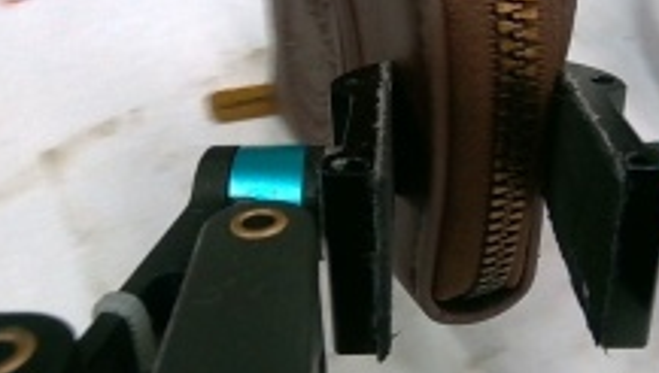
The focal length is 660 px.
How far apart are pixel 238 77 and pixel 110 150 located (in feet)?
0.143

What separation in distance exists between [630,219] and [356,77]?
1.92 inches

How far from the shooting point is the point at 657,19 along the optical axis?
7.00 inches

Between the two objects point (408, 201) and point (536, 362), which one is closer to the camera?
point (408, 201)

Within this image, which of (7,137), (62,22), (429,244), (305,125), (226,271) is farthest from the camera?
(62,22)

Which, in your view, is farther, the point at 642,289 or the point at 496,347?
the point at 496,347

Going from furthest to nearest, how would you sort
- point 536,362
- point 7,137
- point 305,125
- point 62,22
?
point 62,22 → point 7,137 → point 305,125 → point 536,362

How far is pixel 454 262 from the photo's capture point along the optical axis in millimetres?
115

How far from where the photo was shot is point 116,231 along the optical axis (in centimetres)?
18.4

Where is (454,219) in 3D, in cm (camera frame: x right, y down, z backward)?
(2.1, 0.6, -11.0)

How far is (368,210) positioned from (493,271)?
1.73 inches

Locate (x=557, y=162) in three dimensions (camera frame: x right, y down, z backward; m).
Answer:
(0.036, -0.004, -0.101)

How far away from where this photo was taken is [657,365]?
0.131 metres

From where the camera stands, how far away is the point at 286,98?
0.186m

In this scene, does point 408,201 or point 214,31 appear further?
point 214,31

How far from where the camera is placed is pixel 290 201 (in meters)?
0.088

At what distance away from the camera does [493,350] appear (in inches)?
5.58

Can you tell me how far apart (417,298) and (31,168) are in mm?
134

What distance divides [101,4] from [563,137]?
0.205m

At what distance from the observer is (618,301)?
85 millimetres

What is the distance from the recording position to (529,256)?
118mm

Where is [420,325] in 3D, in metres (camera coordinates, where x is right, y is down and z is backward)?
(0.021, 0.031, -0.149)
